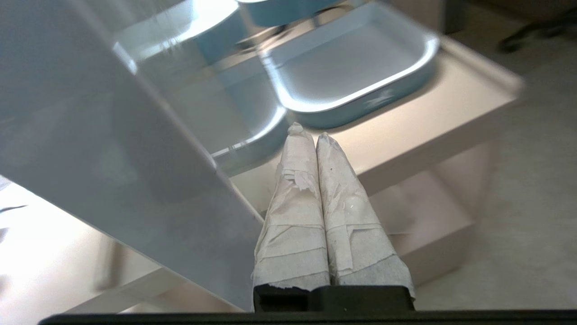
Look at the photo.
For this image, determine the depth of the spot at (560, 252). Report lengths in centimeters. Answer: 111.8 centimeters
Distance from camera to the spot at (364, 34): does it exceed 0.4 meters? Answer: yes
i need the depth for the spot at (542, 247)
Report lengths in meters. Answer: 1.146 meters
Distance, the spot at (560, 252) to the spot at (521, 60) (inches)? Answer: 45.8 inches
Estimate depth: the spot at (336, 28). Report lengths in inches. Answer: 33.2 inches
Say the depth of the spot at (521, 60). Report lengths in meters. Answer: 1.713 meters
